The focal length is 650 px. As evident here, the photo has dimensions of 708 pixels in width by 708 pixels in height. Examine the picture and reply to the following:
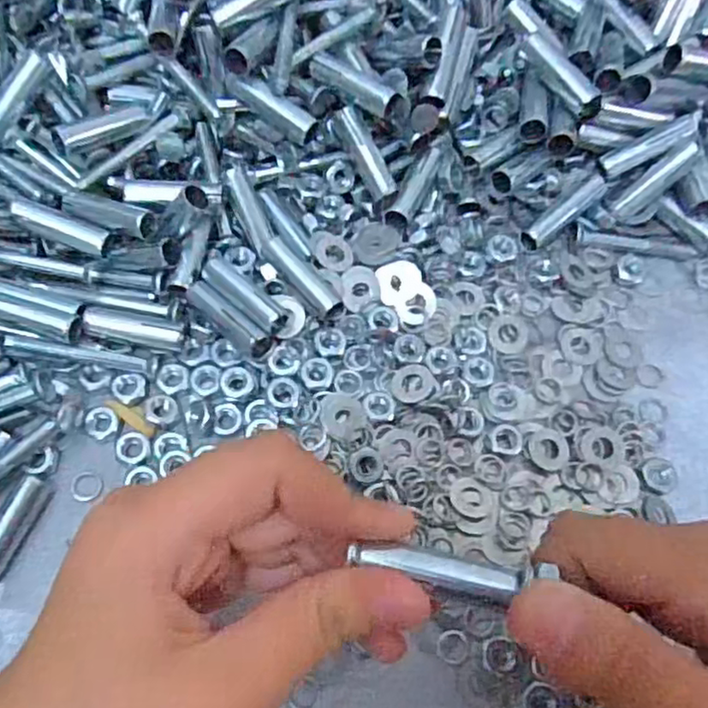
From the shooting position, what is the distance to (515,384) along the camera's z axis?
10.52 inches

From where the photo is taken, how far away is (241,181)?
0.28 metres

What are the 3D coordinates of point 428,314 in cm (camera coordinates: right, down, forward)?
(3.0, -1.5, 27.0)

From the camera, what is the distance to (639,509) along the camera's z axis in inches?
9.63

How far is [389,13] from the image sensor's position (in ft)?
0.98

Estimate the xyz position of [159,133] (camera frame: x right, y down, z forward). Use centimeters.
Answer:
(-8.3, -9.3, 28.1)

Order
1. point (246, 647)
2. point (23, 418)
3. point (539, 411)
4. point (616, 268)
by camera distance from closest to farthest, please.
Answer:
point (246, 647) → point (23, 418) → point (539, 411) → point (616, 268)

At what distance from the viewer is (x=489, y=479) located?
0.813ft

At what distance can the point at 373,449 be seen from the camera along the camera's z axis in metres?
0.24

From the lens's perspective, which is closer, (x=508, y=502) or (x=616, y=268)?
(x=508, y=502)

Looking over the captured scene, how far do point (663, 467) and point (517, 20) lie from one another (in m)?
0.20

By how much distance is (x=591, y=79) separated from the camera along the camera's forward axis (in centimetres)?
28.6

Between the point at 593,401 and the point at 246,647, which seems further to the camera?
the point at 593,401

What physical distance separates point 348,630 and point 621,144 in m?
0.25

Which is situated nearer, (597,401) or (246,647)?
(246,647)

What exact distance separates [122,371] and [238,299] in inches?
2.14

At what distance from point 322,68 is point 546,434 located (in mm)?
175

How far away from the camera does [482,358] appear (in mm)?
267

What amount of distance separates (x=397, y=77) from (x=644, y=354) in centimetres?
15.7

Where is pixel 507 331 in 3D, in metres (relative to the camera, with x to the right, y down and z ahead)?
(0.062, -0.008, 0.274)

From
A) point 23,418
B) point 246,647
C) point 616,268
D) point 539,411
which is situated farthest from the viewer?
point 616,268

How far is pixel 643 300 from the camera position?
29.4cm

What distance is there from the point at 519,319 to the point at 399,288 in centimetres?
5.1
